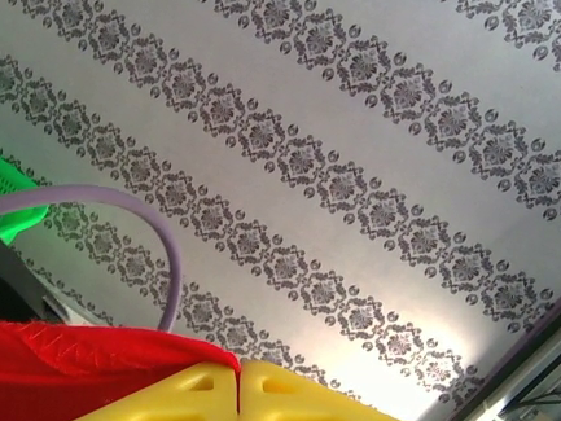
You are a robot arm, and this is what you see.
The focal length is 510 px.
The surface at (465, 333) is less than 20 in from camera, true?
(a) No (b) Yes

(a) No

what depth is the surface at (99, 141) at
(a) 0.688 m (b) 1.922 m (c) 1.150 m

(a) 0.688 m

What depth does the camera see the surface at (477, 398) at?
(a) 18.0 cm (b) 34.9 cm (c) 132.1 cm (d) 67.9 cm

(d) 67.9 cm

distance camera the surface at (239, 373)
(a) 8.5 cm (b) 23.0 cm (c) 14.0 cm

(a) 8.5 cm

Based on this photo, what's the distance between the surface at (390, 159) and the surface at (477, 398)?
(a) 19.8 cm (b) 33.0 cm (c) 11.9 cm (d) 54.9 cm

(b) 33.0 cm

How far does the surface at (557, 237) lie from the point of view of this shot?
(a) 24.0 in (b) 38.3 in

(a) 24.0 in

